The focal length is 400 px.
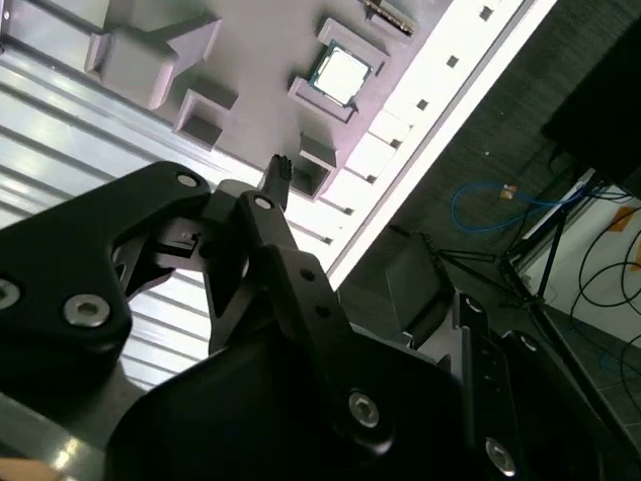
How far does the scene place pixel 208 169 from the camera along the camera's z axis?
0.370 m

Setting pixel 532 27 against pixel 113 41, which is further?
pixel 532 27

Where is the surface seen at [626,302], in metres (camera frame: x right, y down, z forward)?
(1.105, 0.224, 1.436)

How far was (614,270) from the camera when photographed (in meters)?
1.355

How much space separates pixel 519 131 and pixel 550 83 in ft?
0.491

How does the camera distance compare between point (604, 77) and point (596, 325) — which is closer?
point (604, 77)

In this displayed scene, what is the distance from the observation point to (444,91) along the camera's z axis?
334 millimetres

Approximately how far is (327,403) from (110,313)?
0.037m

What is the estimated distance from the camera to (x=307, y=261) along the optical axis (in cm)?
9.3

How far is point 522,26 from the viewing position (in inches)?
12.08

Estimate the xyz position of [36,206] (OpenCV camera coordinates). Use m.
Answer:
(-0.279, -0.034, 0.389)

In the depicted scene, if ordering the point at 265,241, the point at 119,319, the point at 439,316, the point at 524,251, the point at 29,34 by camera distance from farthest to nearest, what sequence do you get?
the point at 524,251 > the point at 29,34 > the point at 439,316 > the point at 265,241 > the point at 119,319

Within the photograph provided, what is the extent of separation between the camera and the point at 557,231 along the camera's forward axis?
118.1cm

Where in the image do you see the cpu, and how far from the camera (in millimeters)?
(340, 74), 306 millimeters

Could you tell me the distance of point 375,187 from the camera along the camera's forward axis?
38.3 centimetres

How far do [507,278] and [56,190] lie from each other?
127.0 cm

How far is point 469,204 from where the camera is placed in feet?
4.487
